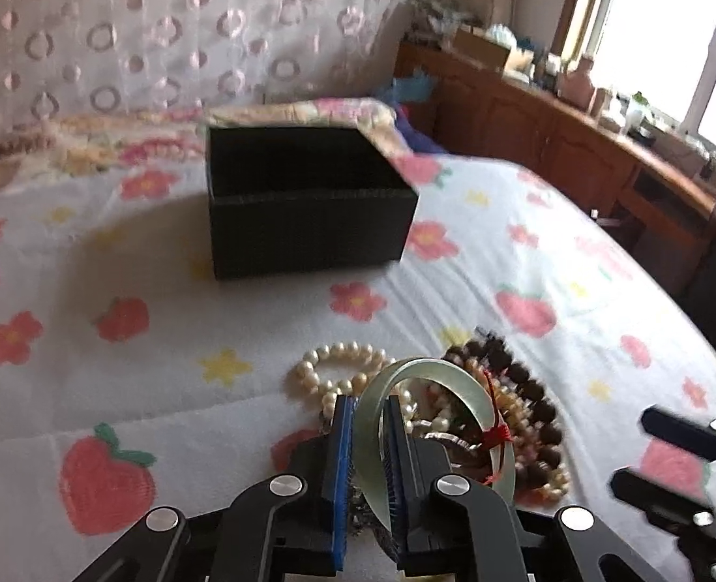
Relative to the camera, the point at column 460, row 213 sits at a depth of 0.36 m.
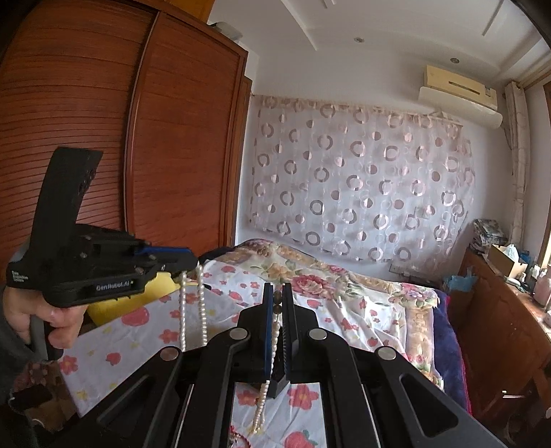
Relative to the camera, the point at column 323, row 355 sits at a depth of 0.07 m.
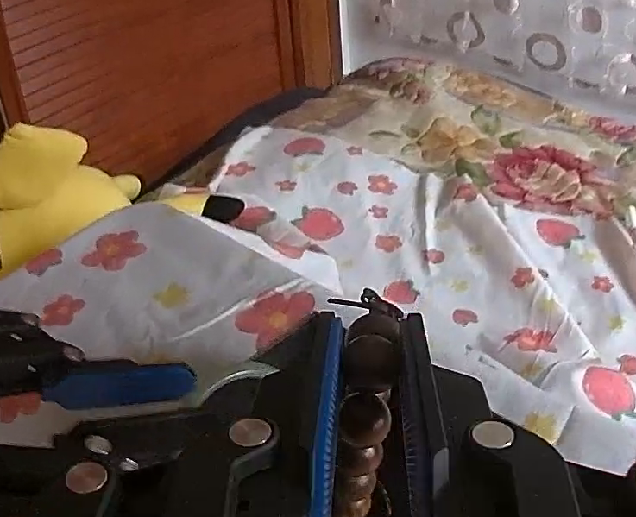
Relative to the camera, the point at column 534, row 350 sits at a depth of 0.61 m.
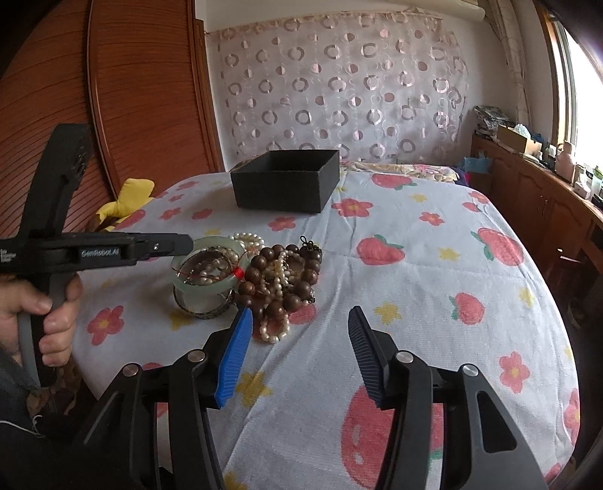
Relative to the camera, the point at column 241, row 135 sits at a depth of 2.08 m.
